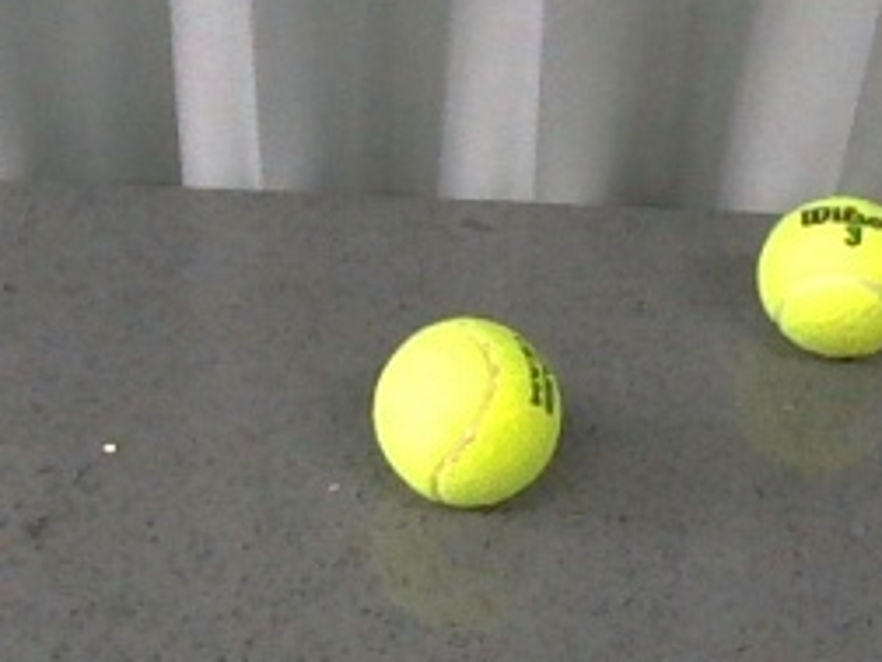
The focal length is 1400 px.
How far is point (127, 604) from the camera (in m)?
0.463
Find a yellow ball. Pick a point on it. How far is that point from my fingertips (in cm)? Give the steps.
Where the fingertips would meet: pixel (544, 557), depth ≈ 10.2 cm
Yellow ball: pixel (467, 415), depth ≈ 48.0 cm
Forward = object depth - fingertip depth = 48.0 - 10.2 = 37.8 cm
Right of the fingertips ≈ 0.7 cm
Down from the fingertips ≈ 3.1 cm
Total distance = √(forward² + right² + down²) = √(37.8² + 0.7² + 3.1²) = 37.9 cm
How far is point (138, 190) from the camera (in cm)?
70.8
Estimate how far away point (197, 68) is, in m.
0.686
